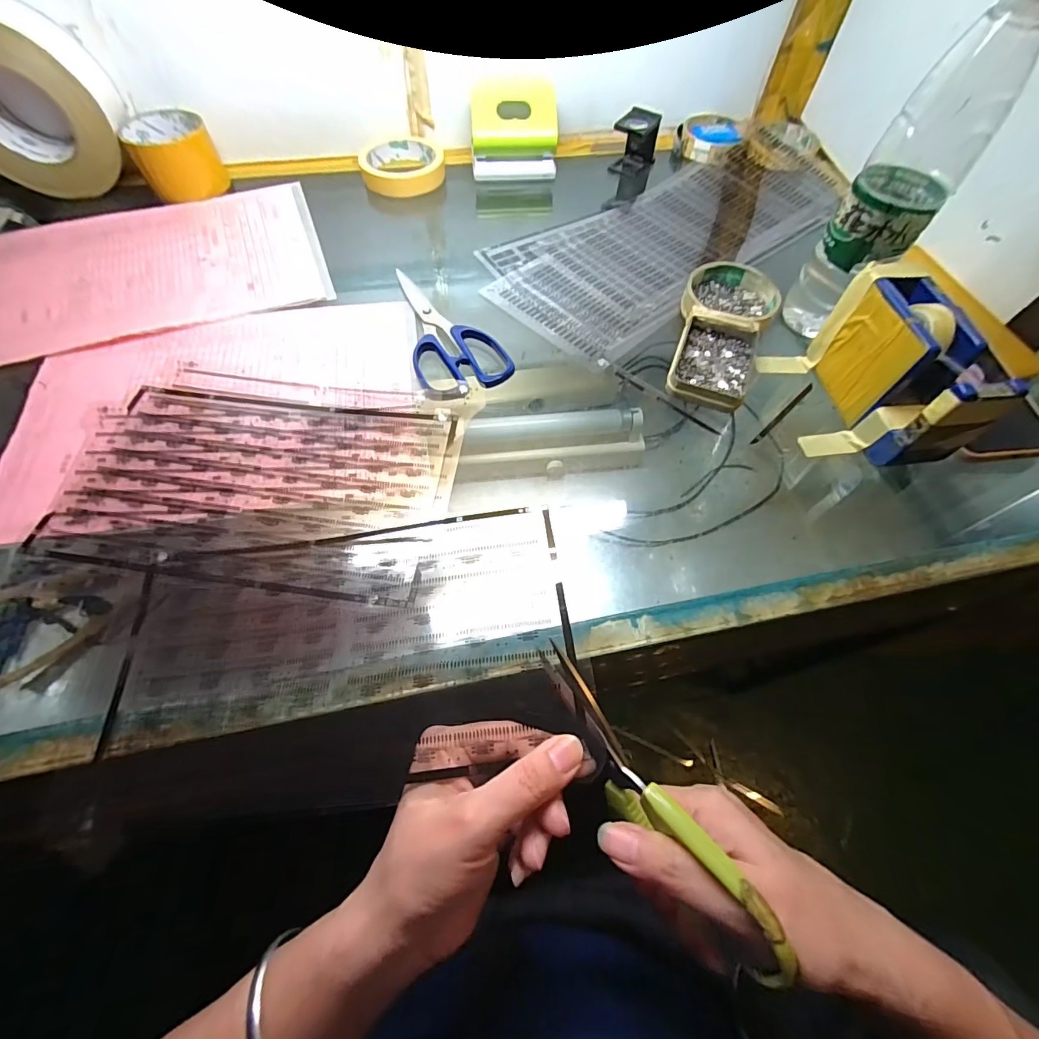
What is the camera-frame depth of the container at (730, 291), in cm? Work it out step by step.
Edge pixels: (684, 287), (781, 300)
Real size across the view ≈ 9.0 cm
Apparent size = √((781 − 684)² + (300 − 287)²) = 98 px
Focal length ≈ 460 px
Depth = focal length × real size / apparent size = 460 × 9.0 / 98 = 42.2 cm
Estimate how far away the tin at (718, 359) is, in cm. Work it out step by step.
Edge pixels: (724, 314), (700, 404)
Real size across the view ≈ 7.9 cm
Apparent size = √((724 − 700)² + (404 − 314)²) = 93 px
Depth = focal length × real size / apparent size = 460 × 7.9 / 93 = 39.1 cm
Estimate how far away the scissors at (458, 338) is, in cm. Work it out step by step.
Edge pixels: (398, 282), (515, 366)
Real size across the view ≈ 12.5 cm
Apparent size = √((515 − 398)² + (366 − 282)²) = 144 px
Depth = focal length × real size / apparent size = 460 × 12.5 / 144 = 39.9 cm
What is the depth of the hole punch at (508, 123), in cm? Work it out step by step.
Edge pixels: (514, 77), (514, 182)
Real size across the view ≈ 11.9 cm
Apparent size = 182 − 77 = 105 px
Depth = focal length × real size / apparent size = 460 × 11.9 / 105 = 52.1 cm
